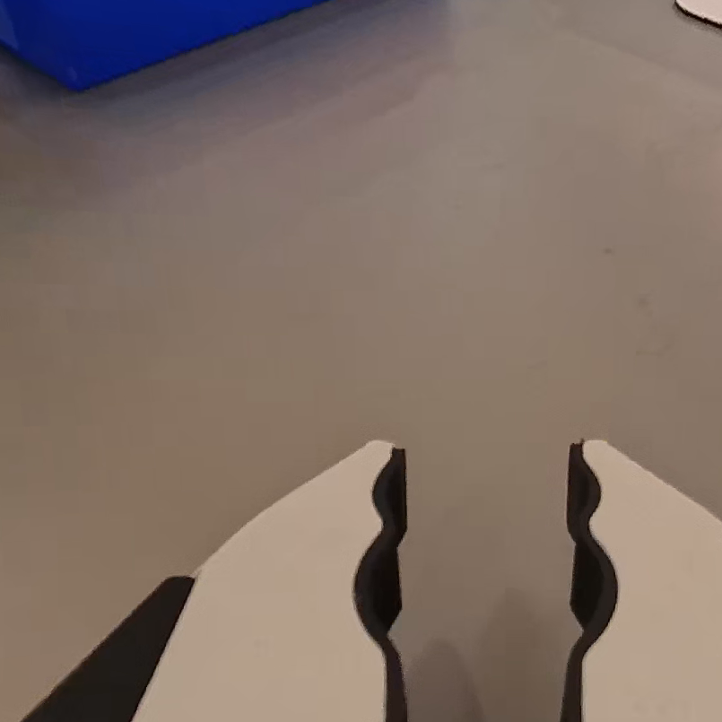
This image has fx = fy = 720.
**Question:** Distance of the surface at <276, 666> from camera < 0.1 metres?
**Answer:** Yes.

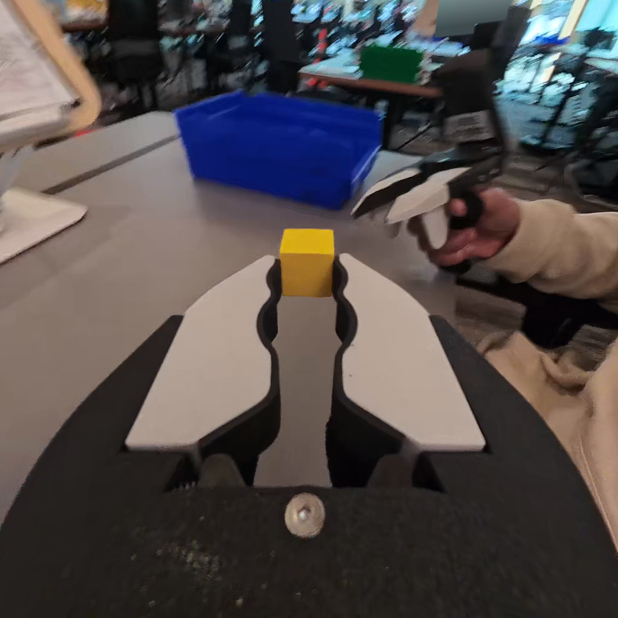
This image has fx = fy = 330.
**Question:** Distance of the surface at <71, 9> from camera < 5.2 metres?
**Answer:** Yes.

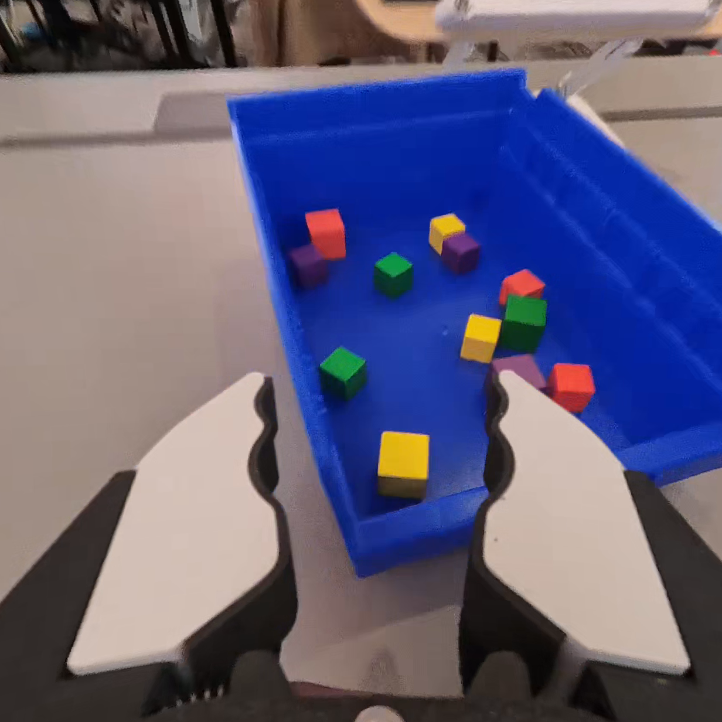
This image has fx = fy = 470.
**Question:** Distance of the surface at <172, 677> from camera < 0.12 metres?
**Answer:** Yes.

